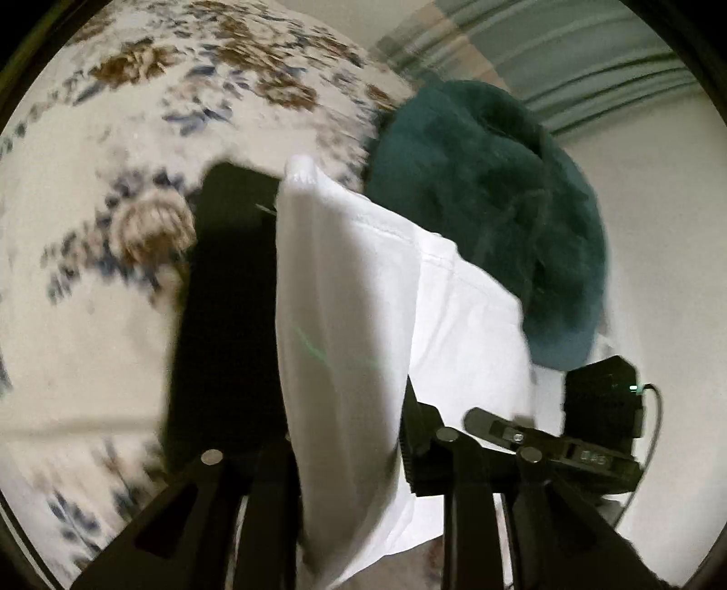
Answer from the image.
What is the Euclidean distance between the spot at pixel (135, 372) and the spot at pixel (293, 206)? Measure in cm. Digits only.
22.7
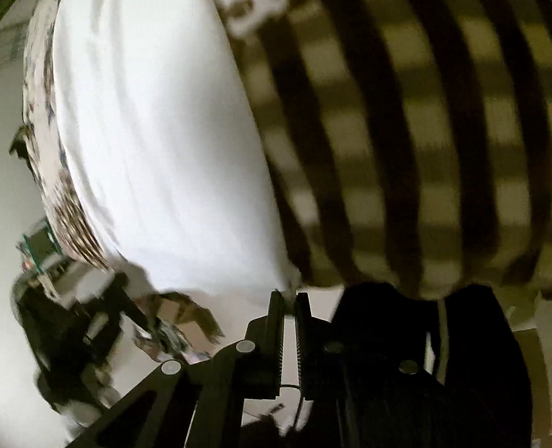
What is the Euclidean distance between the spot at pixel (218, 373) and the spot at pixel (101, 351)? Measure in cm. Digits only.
26.4
